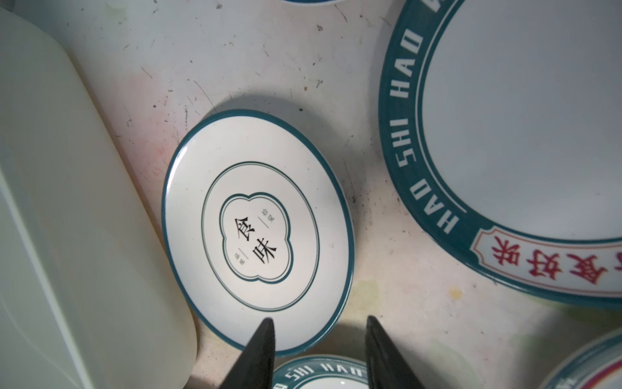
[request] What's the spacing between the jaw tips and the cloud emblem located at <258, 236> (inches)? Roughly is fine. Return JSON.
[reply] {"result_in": 4}
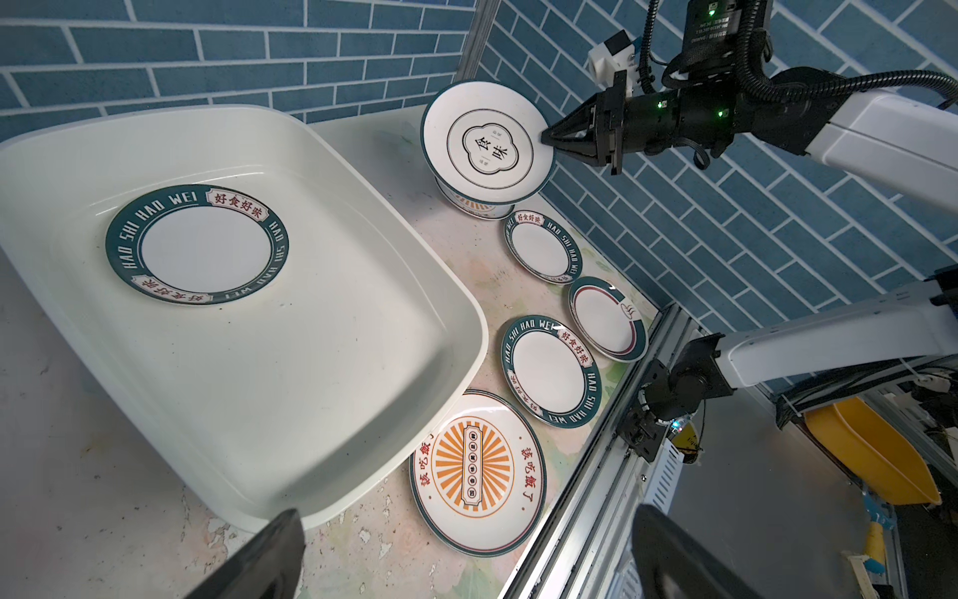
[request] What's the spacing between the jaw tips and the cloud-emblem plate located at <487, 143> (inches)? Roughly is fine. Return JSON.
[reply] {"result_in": 17}
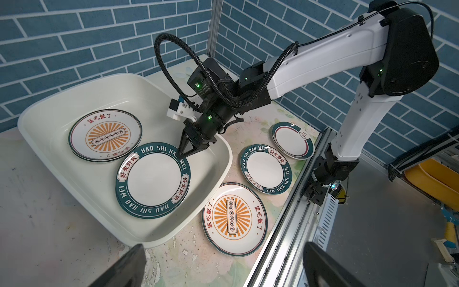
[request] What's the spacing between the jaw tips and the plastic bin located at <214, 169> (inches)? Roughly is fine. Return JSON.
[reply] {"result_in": 16}
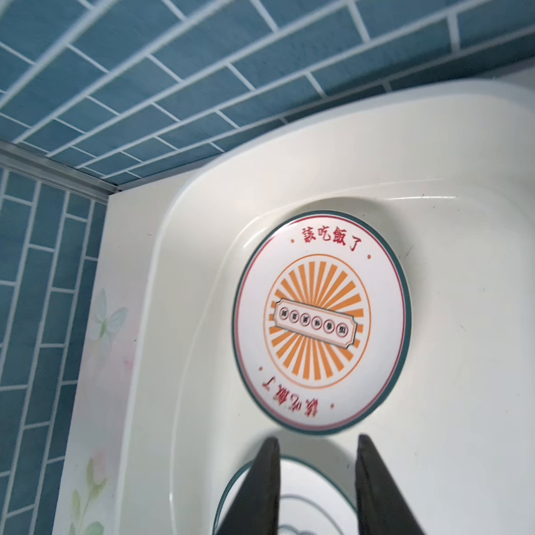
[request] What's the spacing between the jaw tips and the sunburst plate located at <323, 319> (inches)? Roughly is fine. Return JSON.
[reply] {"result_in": 7}
